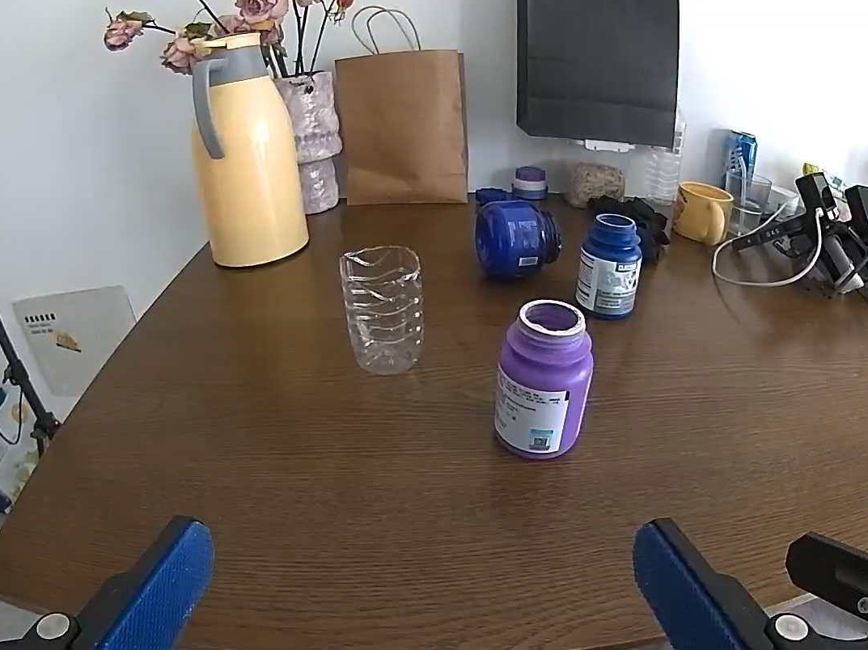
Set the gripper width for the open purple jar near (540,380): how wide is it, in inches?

2

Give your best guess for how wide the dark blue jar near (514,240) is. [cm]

9

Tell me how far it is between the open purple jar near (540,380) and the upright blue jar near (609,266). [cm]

21

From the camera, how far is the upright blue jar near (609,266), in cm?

44

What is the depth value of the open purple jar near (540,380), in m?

0.29

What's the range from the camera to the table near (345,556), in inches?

11

